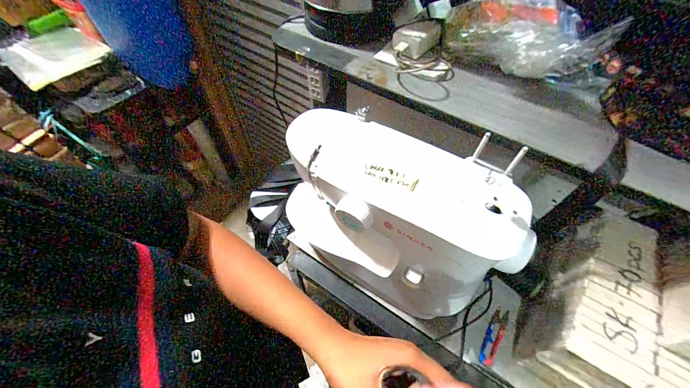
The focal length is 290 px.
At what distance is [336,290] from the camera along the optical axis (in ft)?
1.948

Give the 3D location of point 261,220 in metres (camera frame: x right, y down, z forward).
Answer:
(-0.179, 0.058, 0.632)

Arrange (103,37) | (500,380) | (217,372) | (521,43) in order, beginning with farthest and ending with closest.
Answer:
(103,37)
(500,380)
(521,43)
(217,372)

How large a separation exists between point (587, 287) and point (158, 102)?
141.3 centimetres

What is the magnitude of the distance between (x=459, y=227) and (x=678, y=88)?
0.291m

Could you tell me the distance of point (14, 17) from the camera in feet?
3.582

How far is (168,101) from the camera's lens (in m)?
1.205

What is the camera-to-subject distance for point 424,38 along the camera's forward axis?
43.4 cm

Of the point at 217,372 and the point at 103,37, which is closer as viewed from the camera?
the point at 217,372

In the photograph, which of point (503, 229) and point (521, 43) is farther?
point (521, 43)

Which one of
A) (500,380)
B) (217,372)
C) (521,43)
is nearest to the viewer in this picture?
(217,372)

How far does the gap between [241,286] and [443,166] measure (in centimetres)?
27.6

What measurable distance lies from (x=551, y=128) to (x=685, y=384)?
33.2 centimetres

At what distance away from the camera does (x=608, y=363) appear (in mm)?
356

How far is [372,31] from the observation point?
58.9cm

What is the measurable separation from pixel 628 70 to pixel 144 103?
1.346 m

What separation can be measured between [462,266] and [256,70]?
44.9 cm

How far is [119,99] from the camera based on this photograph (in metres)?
1.069

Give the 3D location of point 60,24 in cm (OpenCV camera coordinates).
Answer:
(-105.0, -62.7, 108.3)

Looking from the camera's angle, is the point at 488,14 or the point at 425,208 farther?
the point at 488,14

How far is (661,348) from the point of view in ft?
1.171

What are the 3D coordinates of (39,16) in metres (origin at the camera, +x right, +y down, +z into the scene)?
(-1.121, -0.653, 1.076)

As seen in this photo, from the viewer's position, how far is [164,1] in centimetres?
55.0
